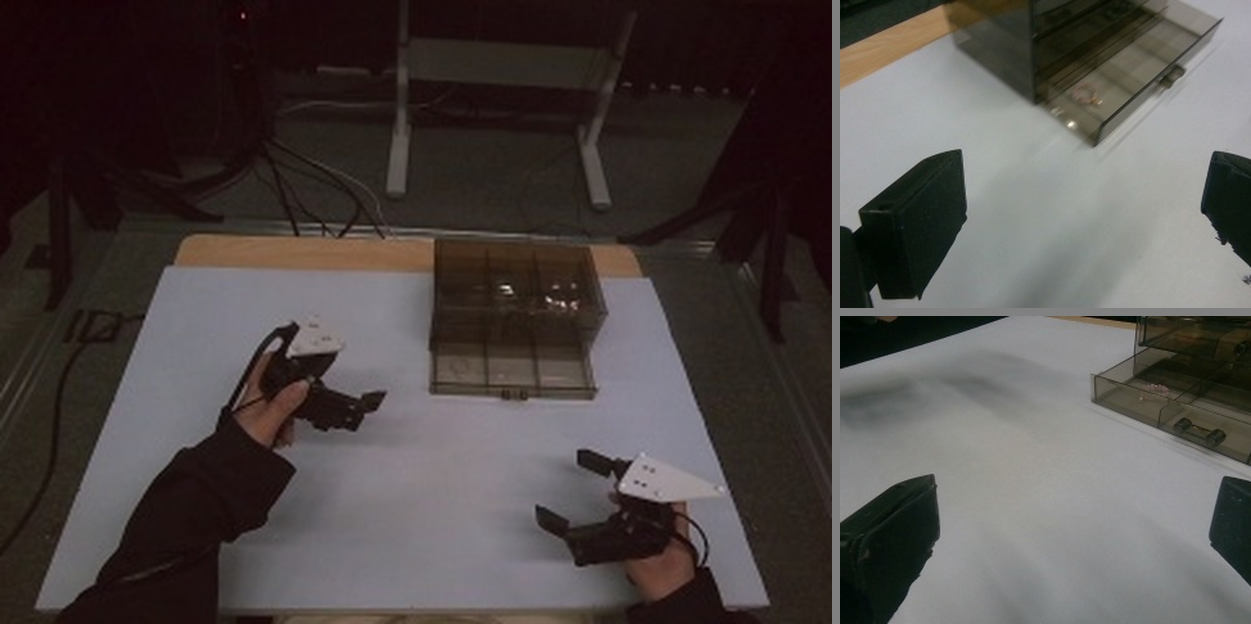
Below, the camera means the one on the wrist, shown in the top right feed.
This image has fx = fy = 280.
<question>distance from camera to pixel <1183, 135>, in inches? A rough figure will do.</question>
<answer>About 10 inches.</answer>
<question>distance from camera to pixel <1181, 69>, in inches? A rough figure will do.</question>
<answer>About 11 inches.</answer>
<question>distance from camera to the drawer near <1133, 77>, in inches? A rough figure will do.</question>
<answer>About 11 inches.</answer>
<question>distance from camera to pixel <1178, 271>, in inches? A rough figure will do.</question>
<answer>About 7 inches.</answer>
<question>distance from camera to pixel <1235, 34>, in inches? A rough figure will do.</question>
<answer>About 13 inches.</answer>
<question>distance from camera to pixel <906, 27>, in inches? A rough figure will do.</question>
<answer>About 15 inches.</answer>
